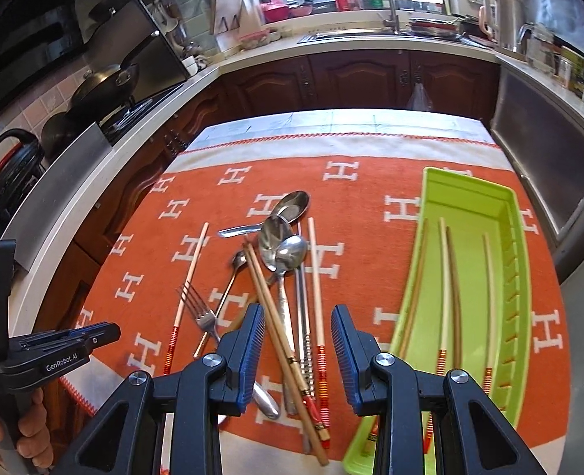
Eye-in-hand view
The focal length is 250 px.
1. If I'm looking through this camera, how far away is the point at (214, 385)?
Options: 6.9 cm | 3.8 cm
6.9 cm
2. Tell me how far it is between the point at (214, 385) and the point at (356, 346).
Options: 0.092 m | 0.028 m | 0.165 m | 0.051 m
0.051 m
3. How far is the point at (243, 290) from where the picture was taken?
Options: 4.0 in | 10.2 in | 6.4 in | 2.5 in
10.2 in
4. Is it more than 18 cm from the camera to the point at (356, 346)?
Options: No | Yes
No
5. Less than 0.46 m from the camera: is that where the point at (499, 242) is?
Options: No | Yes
Yes
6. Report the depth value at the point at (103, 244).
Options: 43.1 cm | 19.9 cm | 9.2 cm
43.1 cm
